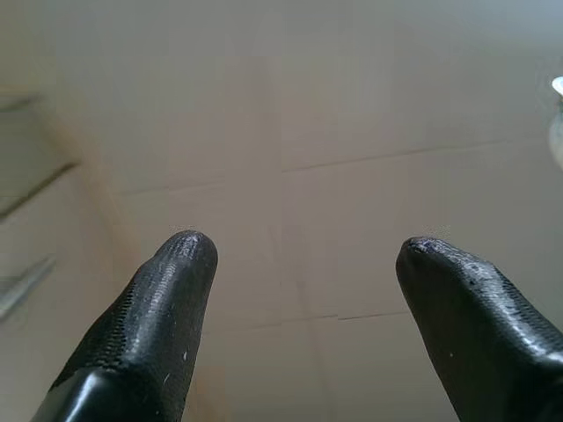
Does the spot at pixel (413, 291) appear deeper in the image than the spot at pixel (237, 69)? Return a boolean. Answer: False
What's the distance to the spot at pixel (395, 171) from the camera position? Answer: 395 millimeters or so.
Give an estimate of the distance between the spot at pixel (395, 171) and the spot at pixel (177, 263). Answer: Straight line: 353 millimeters.
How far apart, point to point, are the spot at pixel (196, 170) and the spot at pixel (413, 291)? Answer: Close to 371 millimeters.
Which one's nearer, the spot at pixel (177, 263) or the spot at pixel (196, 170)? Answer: The spot at pixel (177, 263).
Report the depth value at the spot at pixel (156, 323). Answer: That's 62 millimeters.
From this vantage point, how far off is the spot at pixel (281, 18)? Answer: It's roughly 317 millimeters from the lens.
